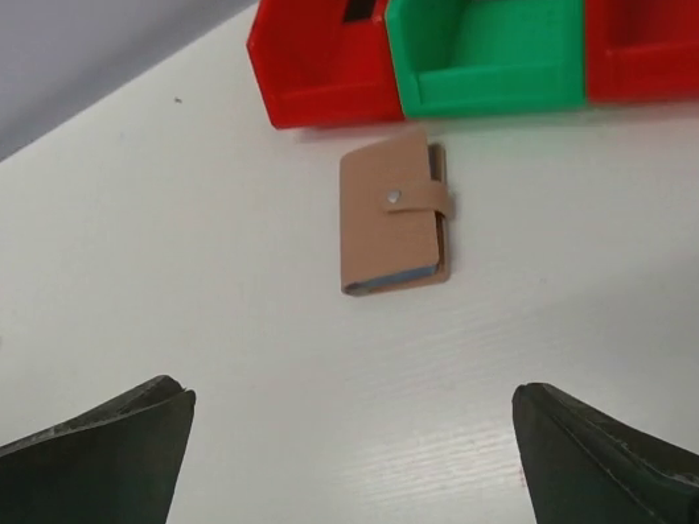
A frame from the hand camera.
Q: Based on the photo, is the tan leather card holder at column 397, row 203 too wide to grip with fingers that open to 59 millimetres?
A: yep
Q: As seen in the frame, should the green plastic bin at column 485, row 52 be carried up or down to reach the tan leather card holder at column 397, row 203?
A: down
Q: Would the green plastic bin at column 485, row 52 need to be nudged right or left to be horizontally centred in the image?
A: left
